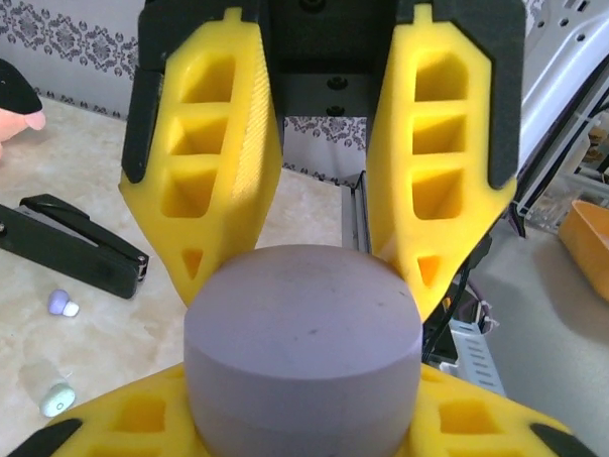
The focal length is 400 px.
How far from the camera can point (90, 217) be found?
0.429 m

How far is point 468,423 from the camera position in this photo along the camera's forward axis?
0.069 meters

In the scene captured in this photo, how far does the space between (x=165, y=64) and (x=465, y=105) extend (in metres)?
0.062

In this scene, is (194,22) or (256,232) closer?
(194,22)

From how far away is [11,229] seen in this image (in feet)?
1.143

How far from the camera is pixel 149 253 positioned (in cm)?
41.1

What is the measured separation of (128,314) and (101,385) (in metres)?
0.070

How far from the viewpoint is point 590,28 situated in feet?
0.993

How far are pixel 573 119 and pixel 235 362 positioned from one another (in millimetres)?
703

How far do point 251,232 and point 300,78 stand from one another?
0.172 feet

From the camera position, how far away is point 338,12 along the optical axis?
101mm

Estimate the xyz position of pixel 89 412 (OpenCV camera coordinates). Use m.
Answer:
(-0.036, 0.030, 0.064)

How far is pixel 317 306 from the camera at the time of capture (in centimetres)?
6.4

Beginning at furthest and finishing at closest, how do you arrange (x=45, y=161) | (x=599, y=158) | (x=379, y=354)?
(x=599, y=158), (x=45, y=161), (x=379, y=354)

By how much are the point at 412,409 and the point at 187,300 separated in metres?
0.049

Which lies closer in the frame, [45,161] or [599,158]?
[45,161]

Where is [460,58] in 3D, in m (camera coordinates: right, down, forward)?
(0.031, -0.034, 0.080)

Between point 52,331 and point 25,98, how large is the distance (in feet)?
1.065

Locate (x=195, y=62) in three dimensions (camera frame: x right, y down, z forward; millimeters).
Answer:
(-23, -34, 82)

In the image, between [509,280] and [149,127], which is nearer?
[149,127]

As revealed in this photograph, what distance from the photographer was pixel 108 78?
0.684 metres

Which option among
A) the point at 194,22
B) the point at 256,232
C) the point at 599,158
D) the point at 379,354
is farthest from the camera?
the point at 599,158

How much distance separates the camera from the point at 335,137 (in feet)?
2.325
